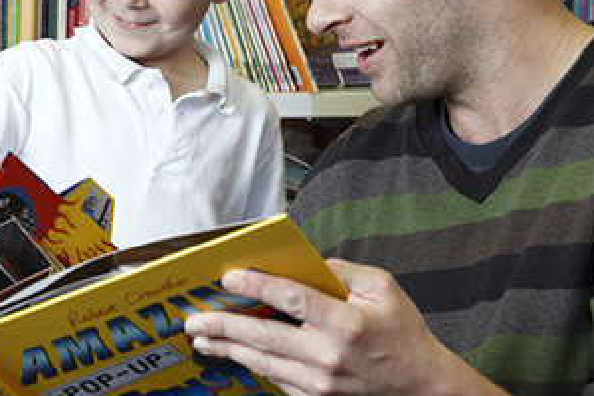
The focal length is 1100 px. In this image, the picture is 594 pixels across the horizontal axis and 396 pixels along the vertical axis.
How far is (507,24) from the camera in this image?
1.06 meters

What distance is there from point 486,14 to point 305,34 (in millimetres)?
1019

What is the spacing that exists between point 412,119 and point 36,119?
53 centimetres

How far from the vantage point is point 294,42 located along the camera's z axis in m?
2.00

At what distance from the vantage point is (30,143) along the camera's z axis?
55.3 inches

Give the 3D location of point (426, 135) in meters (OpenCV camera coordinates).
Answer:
(0.13, -0.06, 1.11)

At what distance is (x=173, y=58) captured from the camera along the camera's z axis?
4.94 ft

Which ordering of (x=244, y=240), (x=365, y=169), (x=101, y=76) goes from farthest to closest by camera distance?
(x=101, y=76)
(x=365, y=169)
(x=244, y=240)

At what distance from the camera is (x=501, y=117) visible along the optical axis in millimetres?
1074

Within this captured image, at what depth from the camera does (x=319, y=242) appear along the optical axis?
1.15m

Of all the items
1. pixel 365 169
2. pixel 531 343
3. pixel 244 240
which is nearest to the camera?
pixel 244 240

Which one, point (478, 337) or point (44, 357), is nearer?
point (44, 357)

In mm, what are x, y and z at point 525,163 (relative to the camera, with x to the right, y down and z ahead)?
(199, -31, 991)

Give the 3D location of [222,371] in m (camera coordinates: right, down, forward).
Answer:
(-0.05, 0.12, 0.76)

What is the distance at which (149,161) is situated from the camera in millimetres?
1432

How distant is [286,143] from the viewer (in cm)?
224

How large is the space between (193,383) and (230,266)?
0.15 metres

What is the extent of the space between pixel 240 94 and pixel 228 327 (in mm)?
877

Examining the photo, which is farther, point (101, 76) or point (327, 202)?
point (101, 76)

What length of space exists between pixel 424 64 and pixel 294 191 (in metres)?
1.00

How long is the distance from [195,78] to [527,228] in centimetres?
67

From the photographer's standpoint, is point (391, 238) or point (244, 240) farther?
point (391, 238)

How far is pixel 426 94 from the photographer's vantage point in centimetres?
108
